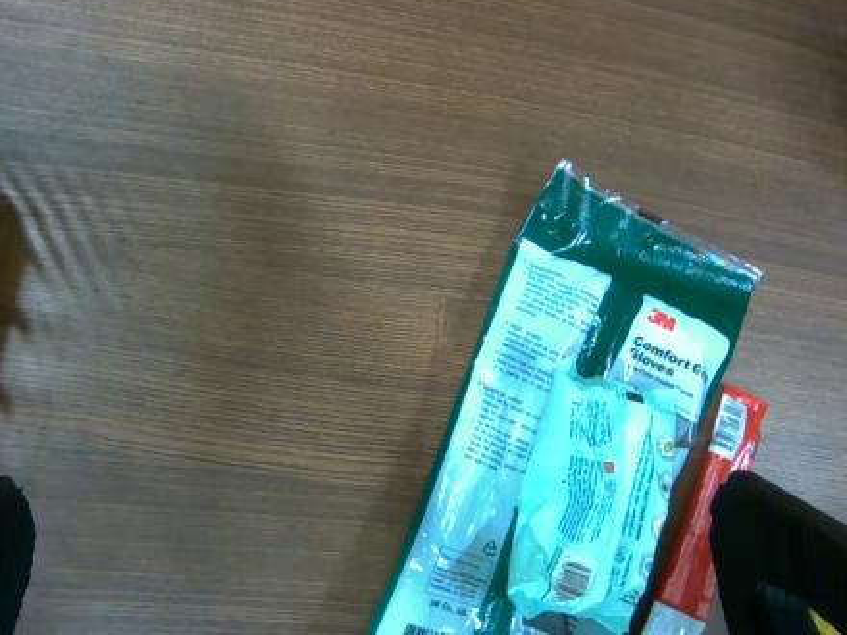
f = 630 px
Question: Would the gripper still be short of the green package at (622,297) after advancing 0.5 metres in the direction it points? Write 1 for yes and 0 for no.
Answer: 0

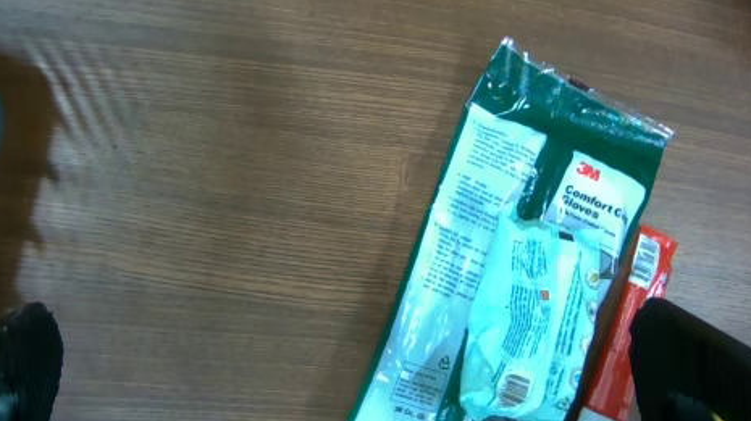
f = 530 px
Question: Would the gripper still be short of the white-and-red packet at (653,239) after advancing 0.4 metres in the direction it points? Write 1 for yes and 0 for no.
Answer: 0

